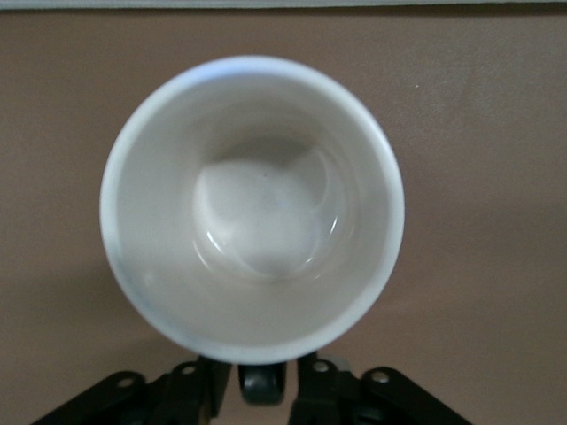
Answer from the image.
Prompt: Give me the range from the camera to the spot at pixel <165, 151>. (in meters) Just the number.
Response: 0.134

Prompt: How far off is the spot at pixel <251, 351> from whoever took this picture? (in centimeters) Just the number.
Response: 10.7

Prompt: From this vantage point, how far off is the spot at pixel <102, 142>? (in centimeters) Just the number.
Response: 19.1

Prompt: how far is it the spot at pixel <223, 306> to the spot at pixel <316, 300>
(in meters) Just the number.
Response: 0.038

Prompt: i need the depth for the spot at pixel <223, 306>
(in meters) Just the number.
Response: 0.138

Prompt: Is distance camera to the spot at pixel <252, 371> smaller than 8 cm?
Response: No

